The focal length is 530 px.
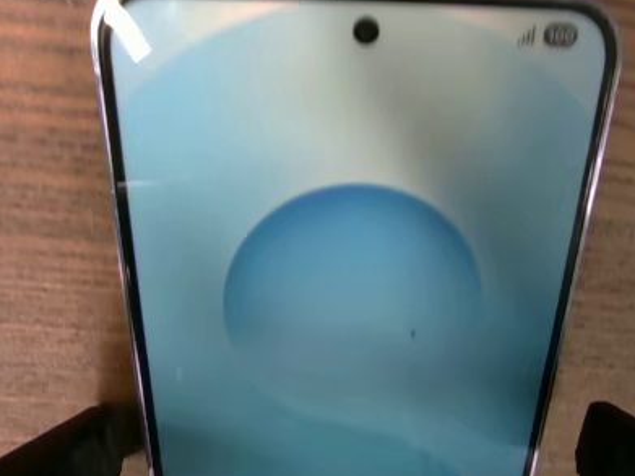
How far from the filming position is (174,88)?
0.242 ft

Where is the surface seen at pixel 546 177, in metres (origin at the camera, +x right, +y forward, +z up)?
(0.036, 0.080, 0.009)

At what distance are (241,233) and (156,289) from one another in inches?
0.66

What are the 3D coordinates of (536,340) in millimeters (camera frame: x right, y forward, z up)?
(39, 90, -18)

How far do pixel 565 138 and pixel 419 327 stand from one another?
0.124 feet

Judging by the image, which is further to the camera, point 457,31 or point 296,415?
point 296,415

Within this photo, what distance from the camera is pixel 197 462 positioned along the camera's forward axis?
0.315 feet

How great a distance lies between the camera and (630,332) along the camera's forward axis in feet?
0.321

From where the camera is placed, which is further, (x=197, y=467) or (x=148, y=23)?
(x=197, y=467)

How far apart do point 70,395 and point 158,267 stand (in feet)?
0.118

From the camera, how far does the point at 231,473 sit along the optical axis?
0.097 m

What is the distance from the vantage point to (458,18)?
72 millimetres

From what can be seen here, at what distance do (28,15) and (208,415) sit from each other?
68 millimetres

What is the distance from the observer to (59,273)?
0.091 m

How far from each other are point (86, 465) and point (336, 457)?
4.2 centimetres

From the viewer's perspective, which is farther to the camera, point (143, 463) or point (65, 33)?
point (143, 463)

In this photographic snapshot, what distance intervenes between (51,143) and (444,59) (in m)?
0.060

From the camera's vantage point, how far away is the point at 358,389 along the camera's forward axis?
91mm

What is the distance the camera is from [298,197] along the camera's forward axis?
0.259ft

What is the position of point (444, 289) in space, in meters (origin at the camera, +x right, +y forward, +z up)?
(0.021, 0.085, -0.009)

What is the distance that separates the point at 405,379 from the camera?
3.57 inches
